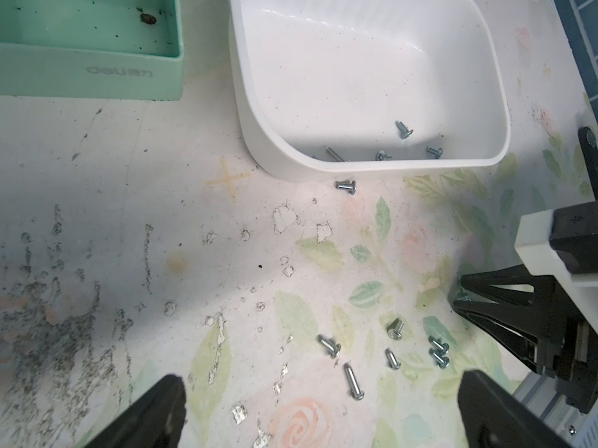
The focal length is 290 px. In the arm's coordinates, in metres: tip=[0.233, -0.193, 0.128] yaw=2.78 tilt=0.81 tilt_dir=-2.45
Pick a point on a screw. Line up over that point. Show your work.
Screw: at (348, 369)
Going straight down, the gripper lands at: (243, 323)
Error right in the image ≈ 0.083 m
Error up in the image ≈ -0.037 m
Image right, in the arm's axes = (cos(yaw), sin(yaw)) = (cos(2.78), sin(2.78)) = (-0.935, 0.354)
Image up, in the arm's axes = (-sin(yaw), cos(yaw)) = (-0.354, -0.935)
Move = error right × image right + error up × image up = 0.083 × (-0.935, 0.354) + (-0.037) × (-0.354, -0.935) = (-0.065, 0.064) m
New position = tip + move = (0.233, -0.193) + (-0.065, 0.064) = (0.168, -0.129) m
Length of the move = √((-0.065)² + 0.064²) = 0.091 m
Lined up before the move (within 0.02 m)? 0.091 ≥ 0.02, so no
